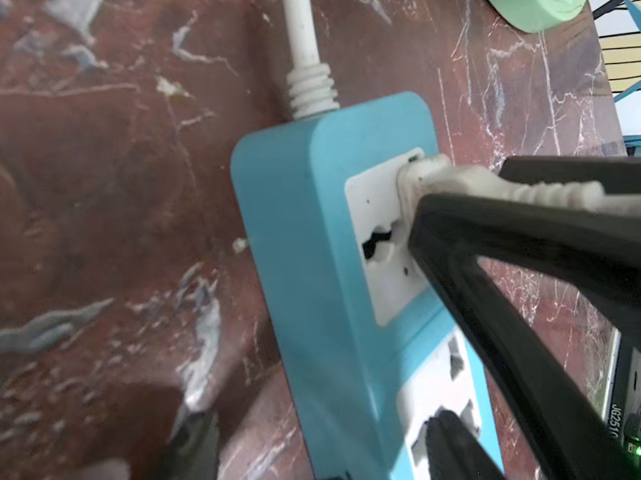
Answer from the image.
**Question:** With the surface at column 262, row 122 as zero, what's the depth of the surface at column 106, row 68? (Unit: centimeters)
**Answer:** -2.7

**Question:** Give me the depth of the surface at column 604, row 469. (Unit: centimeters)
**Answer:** 8.0

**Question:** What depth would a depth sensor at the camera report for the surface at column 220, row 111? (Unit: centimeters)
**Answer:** 10.4

